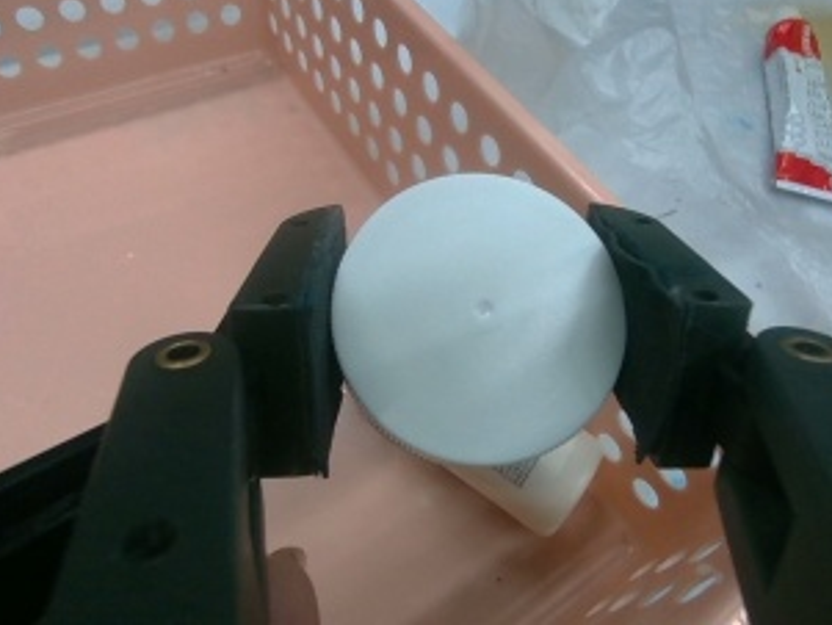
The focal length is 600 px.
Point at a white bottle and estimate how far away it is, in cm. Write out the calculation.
Pixel: (479, 338)
Endpoints: (412, 452), (570, 212)
Apparent span = sqrt((570 - 412)^2 + (452 - 212)^2) = 287 px
Physical span ≈ 4.6 cm
Depth = focal length * physical span / apparent span = 600 * 4.6 / 287 = 9.6 cm
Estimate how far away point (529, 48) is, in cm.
29.8
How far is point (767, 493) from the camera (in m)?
0.071
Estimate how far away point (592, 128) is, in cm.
27.3
